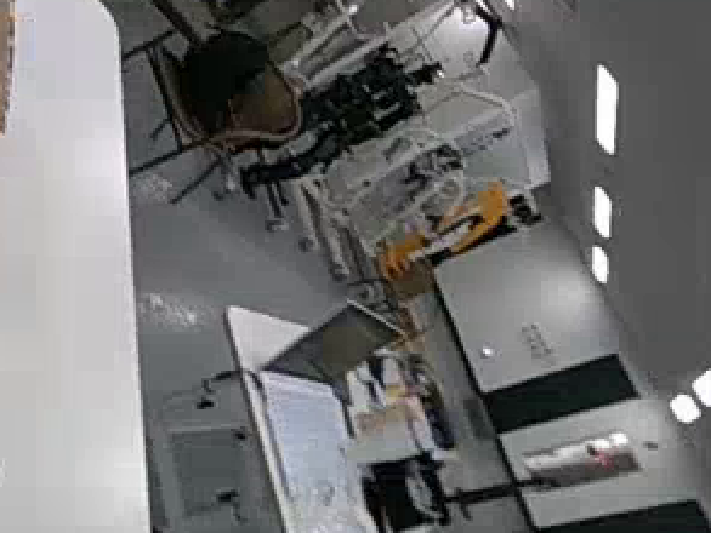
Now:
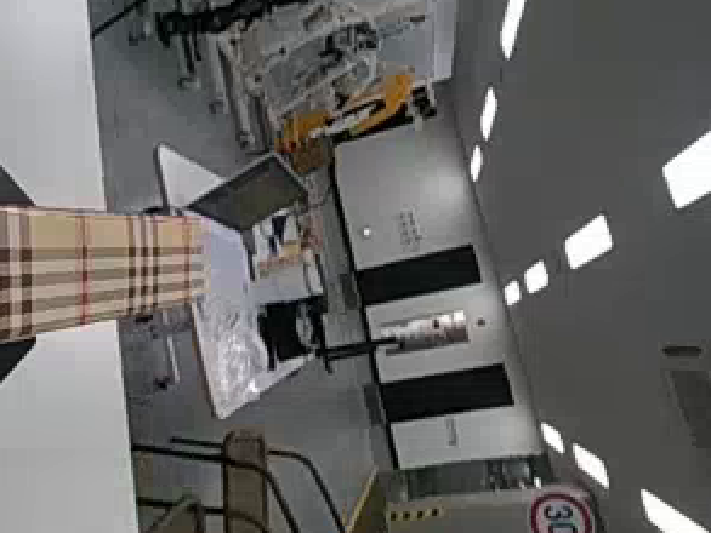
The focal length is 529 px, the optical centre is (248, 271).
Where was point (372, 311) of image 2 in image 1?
[509, 439]
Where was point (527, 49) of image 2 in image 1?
[631, 141]
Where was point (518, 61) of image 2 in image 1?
[623, 157]
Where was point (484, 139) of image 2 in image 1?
[603, 238]
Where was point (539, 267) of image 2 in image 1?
out of view
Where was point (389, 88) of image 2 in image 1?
[483, 202]
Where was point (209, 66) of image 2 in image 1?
[296, 208]
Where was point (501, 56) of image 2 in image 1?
[602, 154]
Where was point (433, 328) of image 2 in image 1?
[589, 455]
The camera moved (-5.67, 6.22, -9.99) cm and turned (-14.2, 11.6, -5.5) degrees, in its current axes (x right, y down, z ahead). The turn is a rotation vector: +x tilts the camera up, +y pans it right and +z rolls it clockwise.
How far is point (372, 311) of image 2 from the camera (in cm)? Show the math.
In image 1: (509, 439)
Lens distortion: small
Corrected for the turn = (509, 439) rotated by (14.2, -11.6, 5.5) degrees = (368, 312)
Shift in x = 368 − 372 = -4 px, too small to triangulate
Depth by eye ≈ 995.4 cm
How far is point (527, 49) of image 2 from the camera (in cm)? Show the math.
In image 1: (631, 141)
Lens distortion: small
Corrected for the turn = (631, 141) rotated by (14.2, -11.6, 5.5) degrees = (526, 48)
Shift in x = 526 − 527 = -1 px, too small to triangulate
Depth by eye ≈ 500.0 cm
